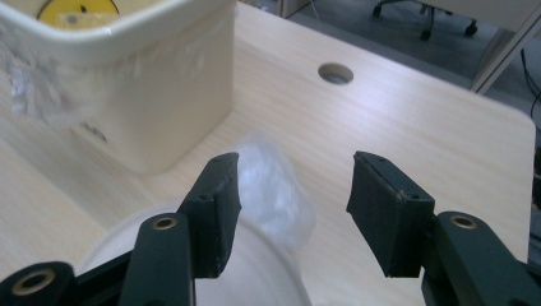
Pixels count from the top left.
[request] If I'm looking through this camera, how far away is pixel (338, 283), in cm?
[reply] 22
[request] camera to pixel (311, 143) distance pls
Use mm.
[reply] 307
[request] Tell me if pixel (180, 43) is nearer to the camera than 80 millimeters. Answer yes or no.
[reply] No.
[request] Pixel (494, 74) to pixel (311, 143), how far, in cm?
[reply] 150
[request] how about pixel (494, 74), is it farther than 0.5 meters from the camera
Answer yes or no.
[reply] Yes.
